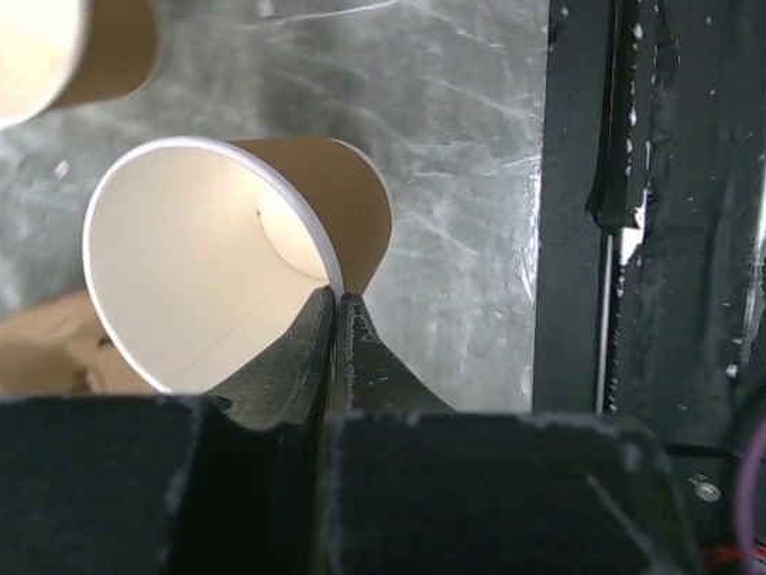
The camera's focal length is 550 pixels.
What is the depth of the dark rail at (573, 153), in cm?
26.1
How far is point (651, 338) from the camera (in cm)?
28.3
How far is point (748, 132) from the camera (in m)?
0.253
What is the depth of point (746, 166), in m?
0.256
